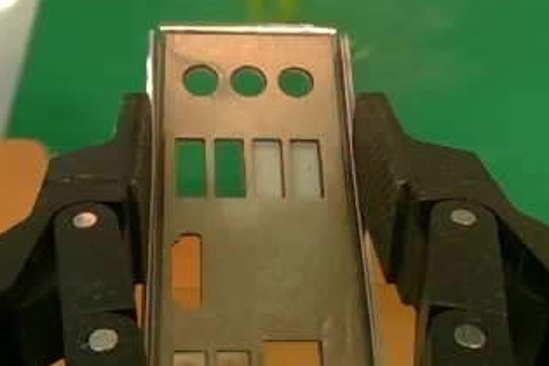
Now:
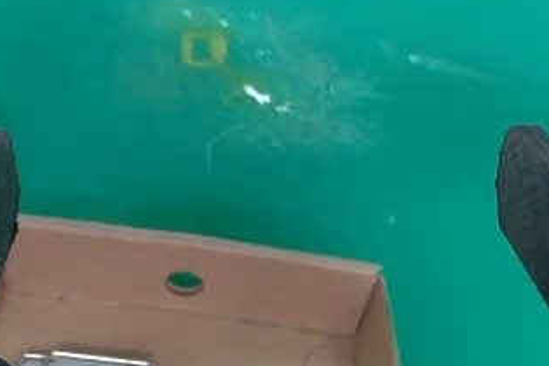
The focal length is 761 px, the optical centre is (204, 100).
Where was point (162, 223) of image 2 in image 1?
hidden
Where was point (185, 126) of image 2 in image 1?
hidden
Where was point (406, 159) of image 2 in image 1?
[493, 89]
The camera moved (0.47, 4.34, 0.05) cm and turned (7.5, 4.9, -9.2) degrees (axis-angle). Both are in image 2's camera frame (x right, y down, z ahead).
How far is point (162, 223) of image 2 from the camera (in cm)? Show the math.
Same point in image 1: hidden, so can't triangulate
Estimated depth: about 41.1 cm
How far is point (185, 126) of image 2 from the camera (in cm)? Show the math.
Same point in image 1: hidden, so can't triangulate
Estimated depth: about 46.9 cm
